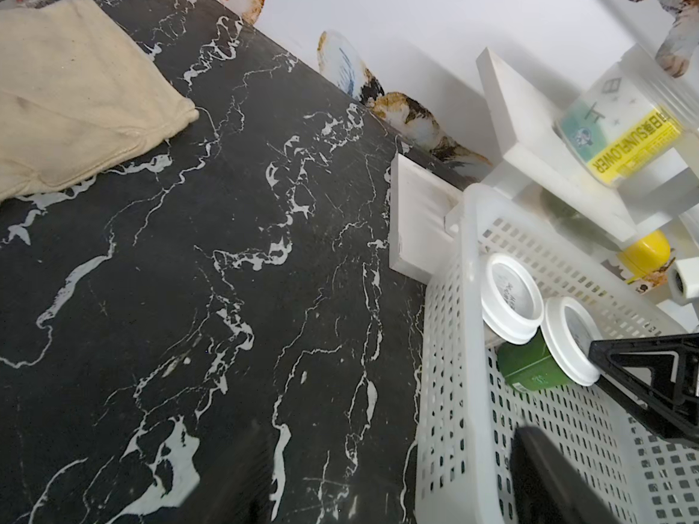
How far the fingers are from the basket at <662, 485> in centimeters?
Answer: 44.8 centimetres
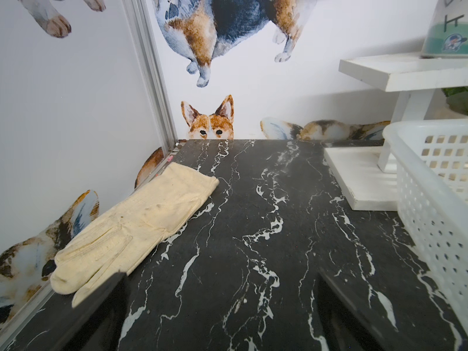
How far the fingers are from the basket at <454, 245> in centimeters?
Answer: 16.8 centimetres
